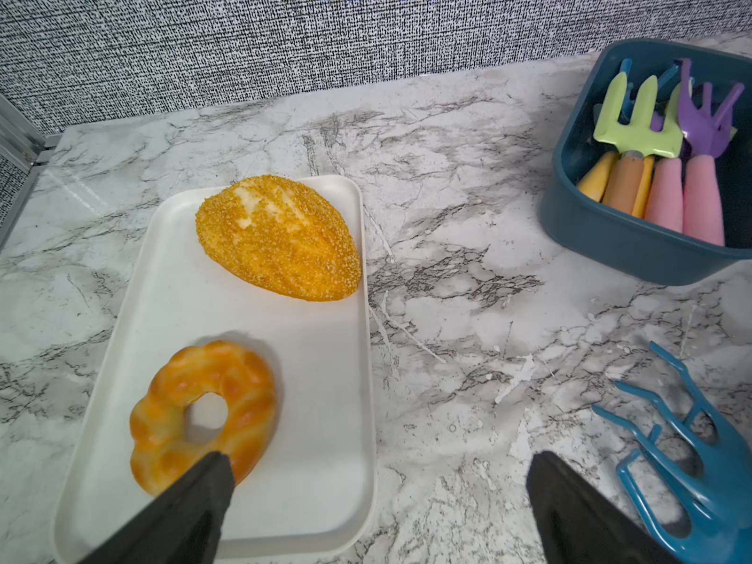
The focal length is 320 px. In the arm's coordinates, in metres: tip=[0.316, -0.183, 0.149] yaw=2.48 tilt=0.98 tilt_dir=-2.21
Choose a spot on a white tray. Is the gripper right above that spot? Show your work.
White tray: at (302, 504)
Where the gripper would land: (380, 471)
Offset right in the image ≈ -0.053 m
Offset up in the image ≈ -0.018 m
Image right, in the arm's axes = (cos(yaw), sin(yaw)) = (cos(2.48), sin(2.48)) = (-0.789, 0.614)
Image up, in the arm's axes = (-sin(yaw), cos(yaw)) = (-0.614, -0.789)
Move = offset right * image right + offset up * image up = -0.053 * (-0.789, 0.614) + (-0.018) * (-0.614, -0.789) = (0.053, -0.018) m
Target = tip + move = (0.316, -0.183) + (0.053, -0.018) = (0.369, -0.201) m
Length of the move = sqrt(0.053^2 + (-0.018)^2) = 0.056 m
Lined up (within 0.02 m)? 0.056 >= 0.02, so no
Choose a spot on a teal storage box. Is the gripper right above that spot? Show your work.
Teal storage box: at (643, 249)
Where the gripper would land: (380, 471)
Offset right in the image ≈ 0.200 m
Offset up in the image ≈ 0.135 m
Image right, in the arm's axes = (cos(yaw), sin(yaw)) = (cos(2.48), sin(2.48)) = (-0.789, 0.614)
Image up, in the arm's axes = (-sin(yaw), cos(yaw)) = (-0.614, -0.789)
Move = offset right * image right + offset up * image up = 0.200 * (-0.789, 0.614) + 0.135 * (-0.614, -0.789) = (-0.241, 0.016) m
Target = tip + move = (0.316, -0.183) + (-0.241, 0.016) = (0.075, -0.167) m
Length of the move = sqrt((-0.241)^2 + 0.016^2) = 0.242 m
Lined up (within 0.02 m)? 0.242 >= 0.02, so no
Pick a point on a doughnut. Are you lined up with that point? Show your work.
Doughnut: at (223, 369)
Where the gripper would land: (380, 471)
Offset right in the image ≈ -0.114 m
Offset up in the image ≈ 0.062 m
Image right, in the arm's axes = (cos(yaw), sin(yaw)) = (cos(2.48), sin(2.48)) = (-0.789, 0.614)
Image up, in the arm's axes = (-sin(yaw), cos(yaw)) = (-0.614, -0.789)
Move = offset right * image right + offset up * image up = -0.114 * (-0.789, 0.614) + 0.062 * (-0.614, -0.789) = (0.052, -0.119) m
Target = tip + move = (0.316, -0.183) + (0.052, -0.119) = (0.368, -0.302) m
Length of the move = sqrt(0.052^2 + (-0.119)^2) = 0.130 m
Lined up (within 0.02 m)? 0.130 >= 0.02, so no
